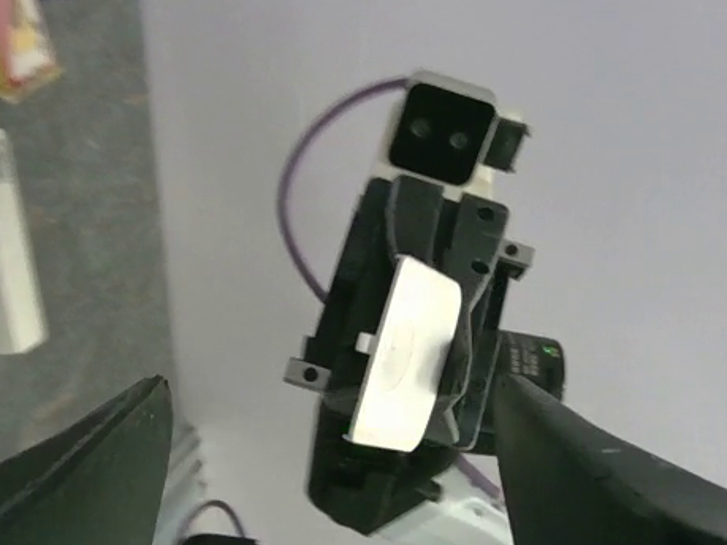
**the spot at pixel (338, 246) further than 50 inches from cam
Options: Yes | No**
No

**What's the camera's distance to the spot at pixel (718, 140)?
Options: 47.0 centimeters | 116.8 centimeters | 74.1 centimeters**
74.1 centimeters

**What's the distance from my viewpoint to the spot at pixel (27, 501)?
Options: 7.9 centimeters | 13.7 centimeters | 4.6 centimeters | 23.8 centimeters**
7.9 centimeters

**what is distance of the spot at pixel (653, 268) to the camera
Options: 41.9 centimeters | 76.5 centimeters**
76.5 centimeters

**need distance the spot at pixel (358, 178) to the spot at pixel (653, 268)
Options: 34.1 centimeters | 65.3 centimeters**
34.1 centimeters

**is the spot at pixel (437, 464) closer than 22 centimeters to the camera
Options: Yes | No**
No

